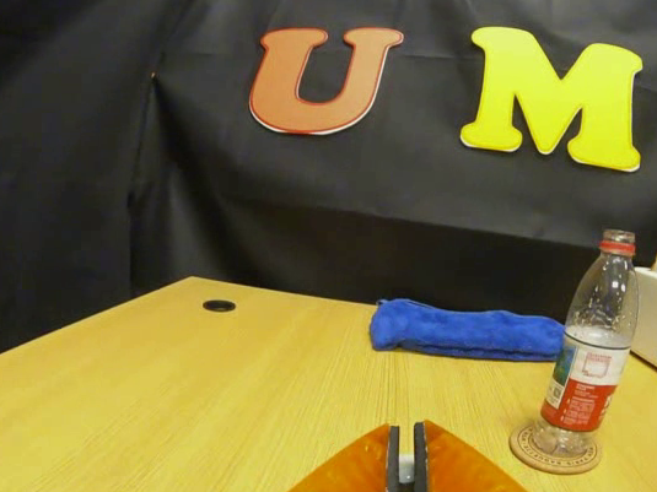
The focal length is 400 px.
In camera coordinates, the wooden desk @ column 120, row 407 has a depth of 29.3 centimetres.
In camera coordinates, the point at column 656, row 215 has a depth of 52.4 centimetres.
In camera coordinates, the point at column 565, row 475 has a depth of 22.0 centimetres.
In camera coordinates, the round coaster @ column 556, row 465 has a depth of 23.2 centimetres.
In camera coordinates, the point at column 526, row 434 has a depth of 28.6 centimetres.
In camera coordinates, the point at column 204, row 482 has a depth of 21.9 centimetres.
